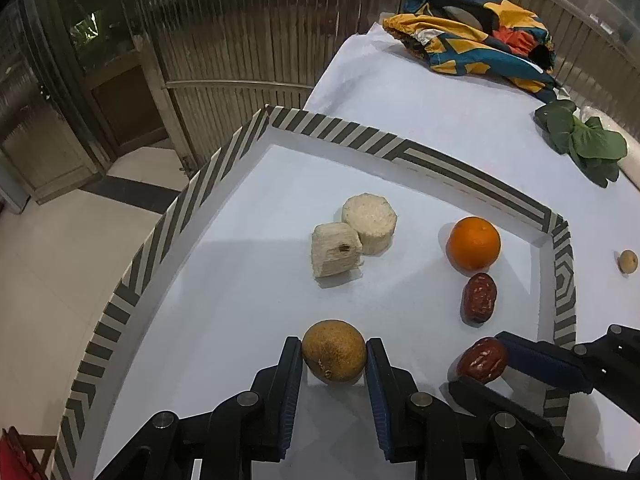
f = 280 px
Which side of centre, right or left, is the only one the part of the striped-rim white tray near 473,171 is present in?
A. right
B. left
A
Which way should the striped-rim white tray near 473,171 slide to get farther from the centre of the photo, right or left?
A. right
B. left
A
